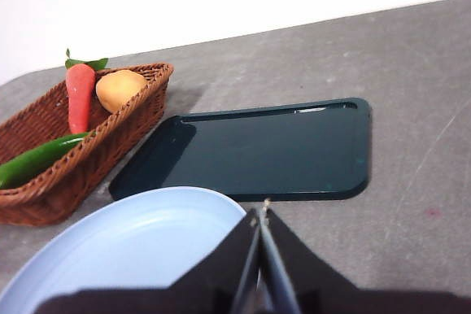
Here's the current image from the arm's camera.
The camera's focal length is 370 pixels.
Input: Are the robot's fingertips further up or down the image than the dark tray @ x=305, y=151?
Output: Down
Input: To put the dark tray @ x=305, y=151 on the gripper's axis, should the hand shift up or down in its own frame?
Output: Down
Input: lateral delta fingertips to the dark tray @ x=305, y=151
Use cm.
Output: Right by 4 cm
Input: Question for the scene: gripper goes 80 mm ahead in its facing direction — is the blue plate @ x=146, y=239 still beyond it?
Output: Yes
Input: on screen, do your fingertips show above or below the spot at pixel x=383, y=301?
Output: Above
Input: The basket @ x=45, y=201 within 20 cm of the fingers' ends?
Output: No
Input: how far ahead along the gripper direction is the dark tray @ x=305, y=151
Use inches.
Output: ~9 in
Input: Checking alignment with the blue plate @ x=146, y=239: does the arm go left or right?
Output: Left
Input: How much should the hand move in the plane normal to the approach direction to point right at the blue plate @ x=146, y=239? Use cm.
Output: Left by 10 cm; down by 11 cm
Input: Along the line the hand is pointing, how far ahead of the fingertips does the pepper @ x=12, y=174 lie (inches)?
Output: ~10 in
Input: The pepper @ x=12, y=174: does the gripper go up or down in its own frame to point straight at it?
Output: Down
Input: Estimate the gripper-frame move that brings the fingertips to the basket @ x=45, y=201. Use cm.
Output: Left by 20 cm; down by 9 cm; forward by 19 cm
